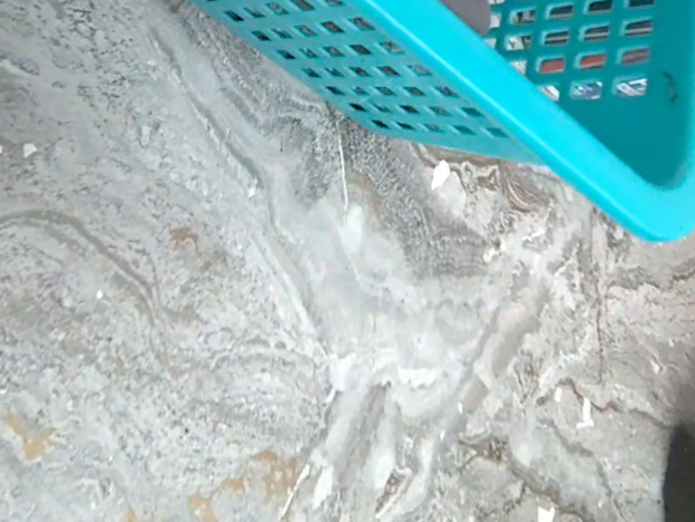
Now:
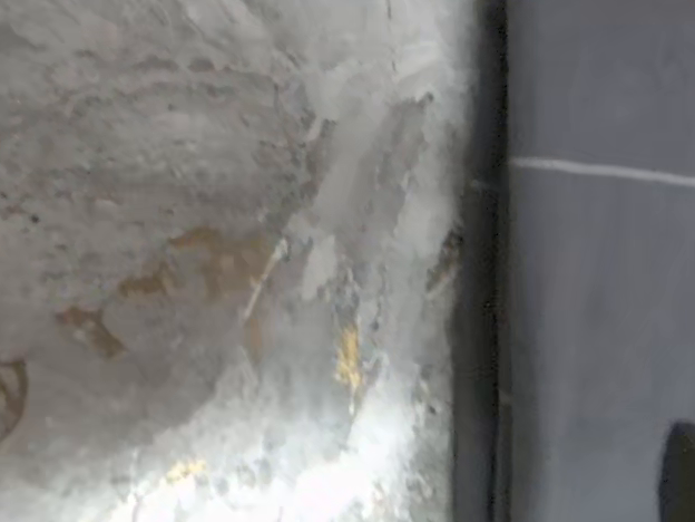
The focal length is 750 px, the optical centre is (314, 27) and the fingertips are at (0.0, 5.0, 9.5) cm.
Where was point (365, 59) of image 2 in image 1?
[360, 355]
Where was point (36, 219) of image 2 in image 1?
[187, 430]
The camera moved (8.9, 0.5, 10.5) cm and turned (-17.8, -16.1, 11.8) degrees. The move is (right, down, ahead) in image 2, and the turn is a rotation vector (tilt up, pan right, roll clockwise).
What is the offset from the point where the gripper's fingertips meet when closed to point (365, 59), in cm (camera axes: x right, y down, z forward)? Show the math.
Match in image 1: (360, 355)
Lens distortion: small
Corrected for the turn = (360, 355) rotated by (17.8, 16.1, -11.8) degrees = (612, 79)
Parallax in x = 612 - 365 = 247 px
Pixels from centre = 612 - 314 = 298 px
Depth = (focal length · move right - pixels from centre · move ahead) / parallax = (750 · 8.9 - 298 · 10.5) / 247 = (6675 - 3129) / 247 = 3546 / 247 = 14.4 cm
Right of the camera = (x - centre x) · depth / focal length = (365 - 314) · 14.4 / 750 = 1.0 cm
Down from the camera = (y - centre y) · depth / focal length = (59 - 27) · 14.4 / 750 = 0.6 cm
From the fingertips = (right, down, depth) - fingertips = (1.0, 0.6, 14.4) - (0.0, 5.0, 9.5) = (1.0, -4.4, 4.9) cm
Would closing now pinch that exact spot? no
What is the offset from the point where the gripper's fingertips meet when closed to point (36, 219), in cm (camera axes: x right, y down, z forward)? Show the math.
Match in image 1: (187, 430)
Lens distortion: small
Corrected for the turn = (187, 430) rotated by (17.8, 16.1, -11.8) degrees = (456, 161)
Parallax in x = 456 - 36 = 420 px
Pixels from centre = 456 - 314 = 142 px
Depth = (focal length · move right - pixels from centre · move ahead) / parallax = (750 · 8.9 - 142 · 10.5) / 420 = (6675 - 1491) / 420 = 5184 / 420 = 12.3 cm
Right of the camera ≈ -4.6 cm
Down from the camera ≈ 3.0 cm
From the fingertips = (right, down, depth) - fingertips = (-4.6, 3.0, 12.3) - (0.0, 5.0, 9.5) = (-4.6, -2.0, 2.8) cm
Would closing now pinch that exact spot? no
